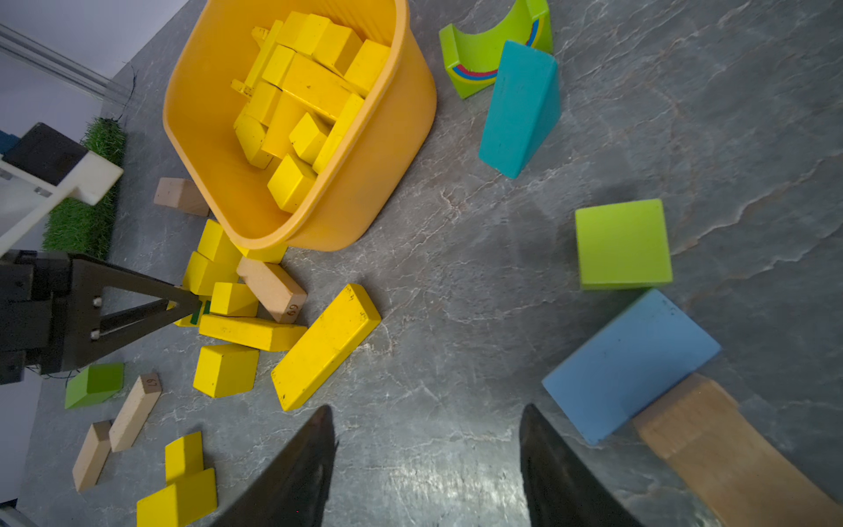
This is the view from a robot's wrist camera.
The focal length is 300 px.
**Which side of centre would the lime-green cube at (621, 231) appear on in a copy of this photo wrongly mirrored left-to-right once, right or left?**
Left

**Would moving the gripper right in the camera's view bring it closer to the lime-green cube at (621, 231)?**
Yes

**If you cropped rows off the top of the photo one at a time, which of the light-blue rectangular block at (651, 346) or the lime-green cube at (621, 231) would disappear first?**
The lime-green cube

